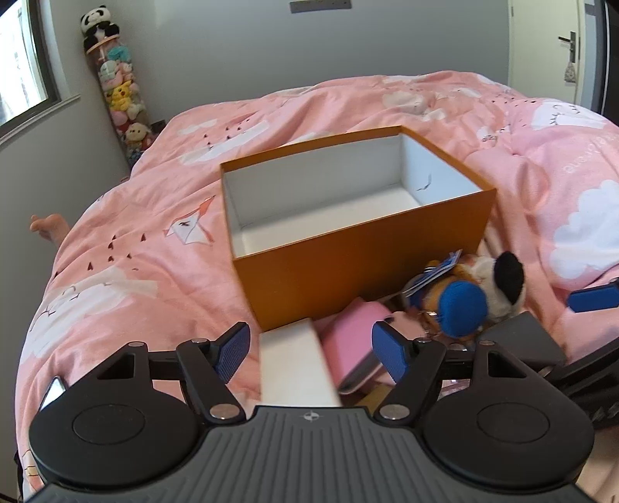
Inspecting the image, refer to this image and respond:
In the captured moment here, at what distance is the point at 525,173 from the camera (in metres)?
0.315

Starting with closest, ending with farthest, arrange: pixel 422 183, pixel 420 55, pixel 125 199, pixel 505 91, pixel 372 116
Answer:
pixel 422 183, pixel 125 199, pixel 372 116, pixel 505 91, pixel 420 55

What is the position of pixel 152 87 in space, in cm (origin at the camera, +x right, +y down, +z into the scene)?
(-114.9, -124.8, 159.9)

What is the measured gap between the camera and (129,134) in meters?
1.617

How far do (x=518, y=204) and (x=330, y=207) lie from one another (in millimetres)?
288

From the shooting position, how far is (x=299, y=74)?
1744 mm

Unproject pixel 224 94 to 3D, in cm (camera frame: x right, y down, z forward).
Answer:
(-61.2, -117.9, 176.2)

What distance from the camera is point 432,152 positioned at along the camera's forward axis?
0.364m

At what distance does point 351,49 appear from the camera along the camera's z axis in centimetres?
164.4

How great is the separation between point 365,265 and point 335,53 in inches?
79.07

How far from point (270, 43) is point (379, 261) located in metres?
1.978

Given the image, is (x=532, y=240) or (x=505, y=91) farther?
(x=505, y=91)

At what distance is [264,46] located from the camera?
1570 millimetres

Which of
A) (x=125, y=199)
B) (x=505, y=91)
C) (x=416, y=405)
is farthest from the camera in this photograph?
(x=505, y=91)

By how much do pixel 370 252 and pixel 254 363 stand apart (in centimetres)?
15.9

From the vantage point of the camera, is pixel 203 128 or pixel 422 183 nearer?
pixel 422 183

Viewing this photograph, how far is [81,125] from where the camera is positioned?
4.025 feet

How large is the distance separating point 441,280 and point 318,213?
0.259m

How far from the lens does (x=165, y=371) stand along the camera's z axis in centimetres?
8.5

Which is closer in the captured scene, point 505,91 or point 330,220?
point 330,220

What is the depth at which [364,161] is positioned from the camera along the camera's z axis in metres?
0.444

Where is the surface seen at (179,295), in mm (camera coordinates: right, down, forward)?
(-165, 46, 335)

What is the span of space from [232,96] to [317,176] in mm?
1791
